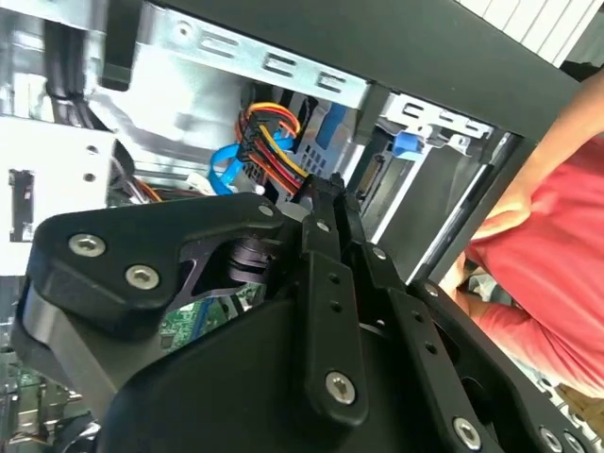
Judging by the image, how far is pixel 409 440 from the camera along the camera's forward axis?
0.220ft

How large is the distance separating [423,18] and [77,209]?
14.2cm

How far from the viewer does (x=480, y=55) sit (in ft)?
0.521

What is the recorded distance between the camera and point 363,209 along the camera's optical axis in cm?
21.3

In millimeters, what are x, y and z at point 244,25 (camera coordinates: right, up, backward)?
(-17, 61, -113)

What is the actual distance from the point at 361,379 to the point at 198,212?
5.5 cm

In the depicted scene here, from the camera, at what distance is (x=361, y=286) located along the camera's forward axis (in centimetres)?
11.2

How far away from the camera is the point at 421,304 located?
0.101m

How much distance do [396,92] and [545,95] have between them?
0.318ft

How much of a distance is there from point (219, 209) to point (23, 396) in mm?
389

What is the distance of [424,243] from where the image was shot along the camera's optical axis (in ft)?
0.825

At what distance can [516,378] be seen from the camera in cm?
9.1

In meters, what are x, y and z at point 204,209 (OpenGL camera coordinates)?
(-0.025, 0.004, -0.097)

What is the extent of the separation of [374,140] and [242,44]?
0.099 metres

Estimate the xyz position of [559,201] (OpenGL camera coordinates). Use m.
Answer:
(0.490, 0.044, -0.701)

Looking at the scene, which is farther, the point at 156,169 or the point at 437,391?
the point at 156,169

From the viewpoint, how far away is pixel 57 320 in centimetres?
6.7

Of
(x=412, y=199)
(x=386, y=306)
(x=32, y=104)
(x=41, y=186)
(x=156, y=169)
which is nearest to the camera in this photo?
(x=386, y=306)

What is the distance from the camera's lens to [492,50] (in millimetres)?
160

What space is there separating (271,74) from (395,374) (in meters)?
0.100

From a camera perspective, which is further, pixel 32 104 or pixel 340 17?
pixel 32 104

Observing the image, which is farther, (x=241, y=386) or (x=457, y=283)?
(x=457, y=283)

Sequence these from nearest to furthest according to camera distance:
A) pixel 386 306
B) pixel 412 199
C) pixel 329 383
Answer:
pixel 329 383
pixel 386 306
pixel 412 199
